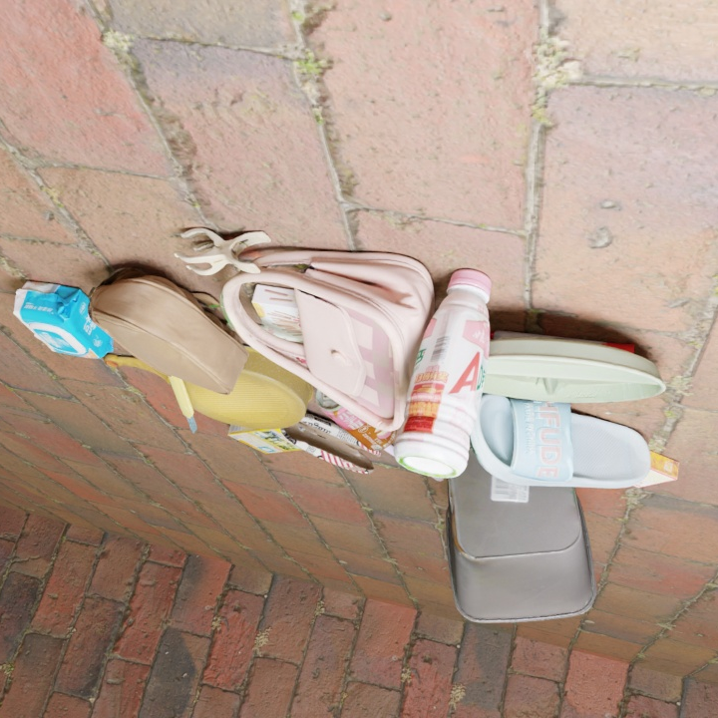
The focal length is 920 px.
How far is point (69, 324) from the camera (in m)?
1.212
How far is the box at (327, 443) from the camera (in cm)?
141.4
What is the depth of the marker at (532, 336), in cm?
95.1
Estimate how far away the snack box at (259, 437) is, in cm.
152.1
